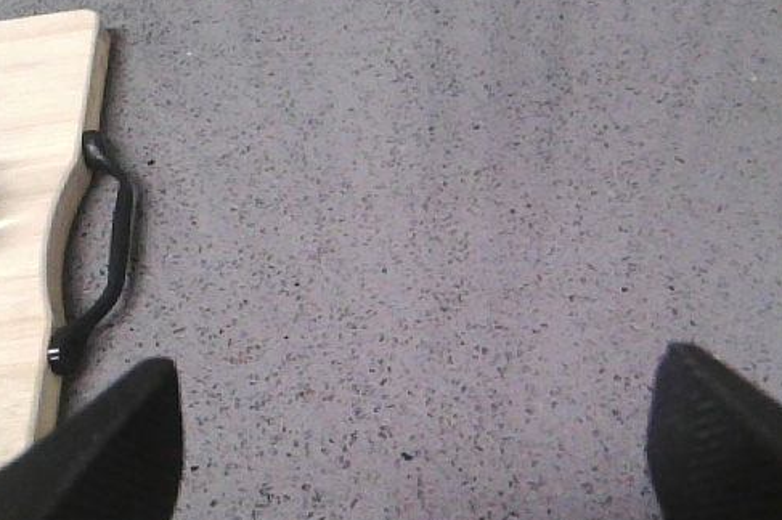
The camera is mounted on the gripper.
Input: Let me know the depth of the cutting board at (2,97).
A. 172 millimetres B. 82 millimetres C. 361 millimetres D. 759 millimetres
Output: C.
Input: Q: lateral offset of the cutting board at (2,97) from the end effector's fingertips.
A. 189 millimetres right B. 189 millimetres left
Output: B.
